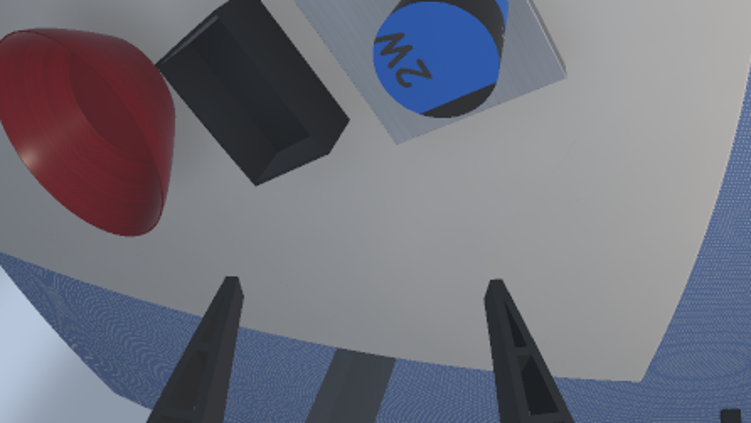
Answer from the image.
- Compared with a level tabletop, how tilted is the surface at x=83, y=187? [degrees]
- Approximately 63°.
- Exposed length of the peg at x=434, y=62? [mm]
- Approximately 64 mm.
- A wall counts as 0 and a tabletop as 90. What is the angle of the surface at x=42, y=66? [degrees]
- Approximately 31°.
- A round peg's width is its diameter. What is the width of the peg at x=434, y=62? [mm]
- Approximately 46 mm.
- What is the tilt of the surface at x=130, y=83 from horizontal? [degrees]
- Approximately 64°.
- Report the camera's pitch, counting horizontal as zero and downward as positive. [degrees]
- Approximately 44°.
